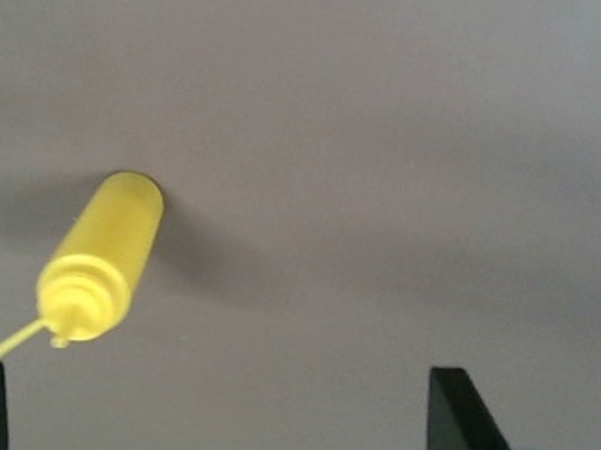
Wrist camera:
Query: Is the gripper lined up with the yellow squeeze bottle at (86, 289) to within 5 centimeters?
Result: No.
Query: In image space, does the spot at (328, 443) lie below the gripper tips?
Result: Yes.
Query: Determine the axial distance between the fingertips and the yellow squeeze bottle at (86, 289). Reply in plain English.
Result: 19.9 centimeters along the approach axis.
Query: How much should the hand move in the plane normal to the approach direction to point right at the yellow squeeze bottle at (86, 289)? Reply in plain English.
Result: Move the gripper 8.1 centimeters to the left and 5.0 centimeters down.
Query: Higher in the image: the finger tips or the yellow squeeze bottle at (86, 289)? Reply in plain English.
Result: In the image, the yellow squeeze bottle at (86, 289) appears higher than the finger tips.
